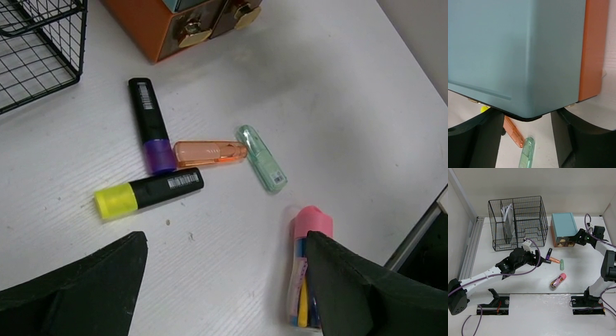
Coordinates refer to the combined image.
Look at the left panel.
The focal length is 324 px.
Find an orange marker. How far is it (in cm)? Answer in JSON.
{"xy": [209, 152], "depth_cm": 34.3}
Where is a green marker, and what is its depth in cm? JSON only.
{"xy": [261, 159], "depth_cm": 37.1}
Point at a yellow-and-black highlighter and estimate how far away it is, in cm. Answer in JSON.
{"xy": [147, 192], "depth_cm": 30.1}
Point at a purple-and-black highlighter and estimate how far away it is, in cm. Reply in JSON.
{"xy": [152, 124], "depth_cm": 32.1}
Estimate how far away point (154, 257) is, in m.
0.303
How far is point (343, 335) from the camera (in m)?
0.097
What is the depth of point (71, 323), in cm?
8.3
